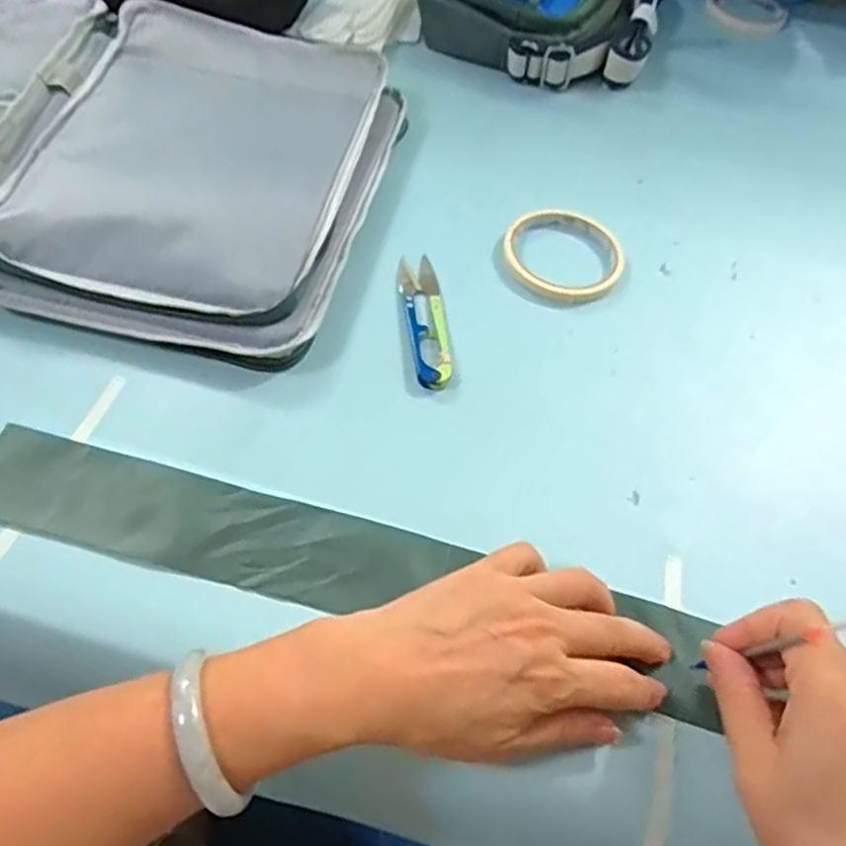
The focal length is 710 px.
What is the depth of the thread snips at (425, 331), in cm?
48.7
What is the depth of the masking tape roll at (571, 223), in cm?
53.1
